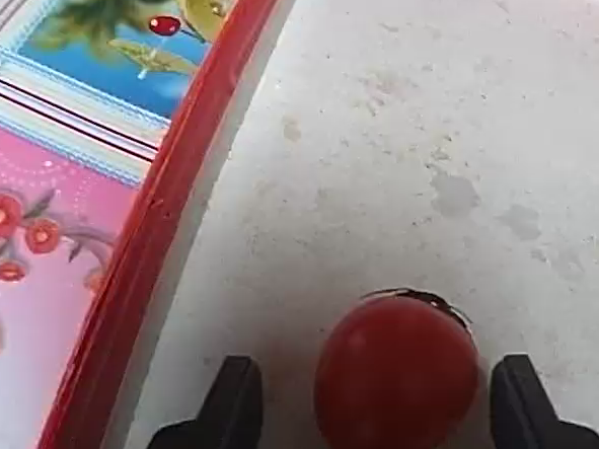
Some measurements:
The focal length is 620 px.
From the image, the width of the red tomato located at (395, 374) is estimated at 1.3 in.
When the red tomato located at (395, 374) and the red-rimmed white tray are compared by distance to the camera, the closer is the red tomato.
